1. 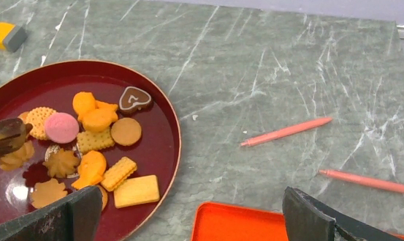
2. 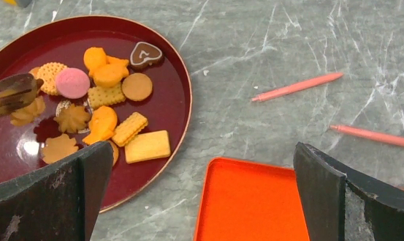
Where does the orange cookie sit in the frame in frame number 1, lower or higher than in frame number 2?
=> lower
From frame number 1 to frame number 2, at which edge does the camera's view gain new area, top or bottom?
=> bottom
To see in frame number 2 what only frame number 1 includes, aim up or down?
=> up
